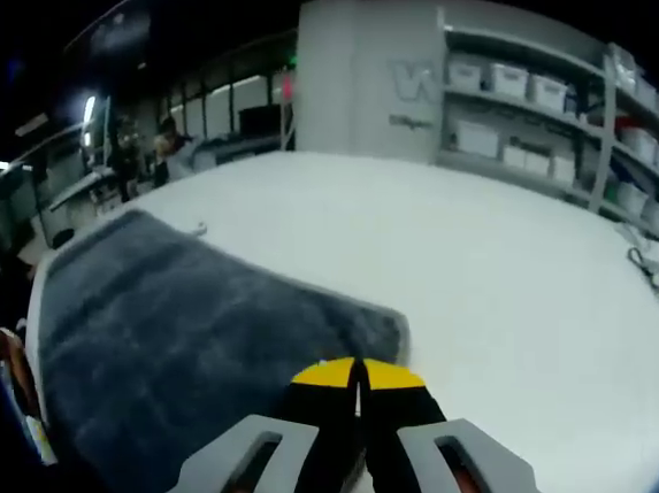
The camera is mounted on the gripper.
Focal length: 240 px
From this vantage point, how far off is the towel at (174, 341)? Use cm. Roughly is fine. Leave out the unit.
17
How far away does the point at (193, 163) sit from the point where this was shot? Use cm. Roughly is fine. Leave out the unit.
210
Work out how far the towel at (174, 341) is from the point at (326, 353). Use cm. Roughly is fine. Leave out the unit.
13
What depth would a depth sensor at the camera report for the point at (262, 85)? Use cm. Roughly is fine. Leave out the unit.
315
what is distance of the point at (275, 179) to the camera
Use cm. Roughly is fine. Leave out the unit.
64
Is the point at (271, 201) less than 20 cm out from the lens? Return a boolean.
False
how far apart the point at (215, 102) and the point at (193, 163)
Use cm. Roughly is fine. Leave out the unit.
251
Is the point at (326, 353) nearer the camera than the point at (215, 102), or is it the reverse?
point at (326, 353)
